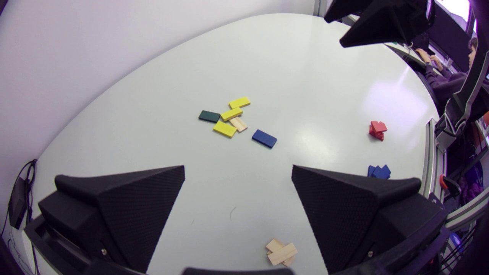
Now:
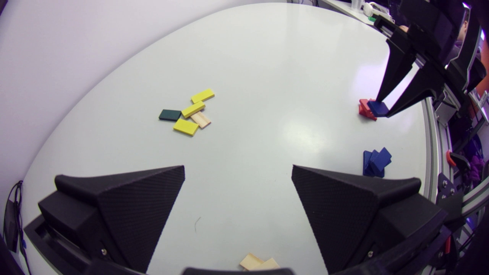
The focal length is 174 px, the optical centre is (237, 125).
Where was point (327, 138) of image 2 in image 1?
[341, 151]
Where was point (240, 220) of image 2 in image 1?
[269, 211]
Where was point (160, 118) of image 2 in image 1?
[200, 118]
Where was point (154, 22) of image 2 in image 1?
[188, 22]
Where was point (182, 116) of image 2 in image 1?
[221, 119]
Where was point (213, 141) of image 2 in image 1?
[249, 144]
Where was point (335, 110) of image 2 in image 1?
[350, 128]
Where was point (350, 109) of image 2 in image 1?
[362, 127]
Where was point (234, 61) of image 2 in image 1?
[267, 72]
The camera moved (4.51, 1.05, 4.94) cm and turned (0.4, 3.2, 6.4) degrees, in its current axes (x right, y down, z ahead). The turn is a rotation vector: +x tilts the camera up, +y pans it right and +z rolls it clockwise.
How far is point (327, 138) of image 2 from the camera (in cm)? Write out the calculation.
Match in image 1: (341, 151)
Lens distortion: too large to triangulate
Estimated depth ≈ 24.7 cm
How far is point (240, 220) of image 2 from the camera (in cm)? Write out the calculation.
Match in image 1: (269, 211)
Lens distortion: too large to triangulate
Estimated depth ≈ 19.0 cm
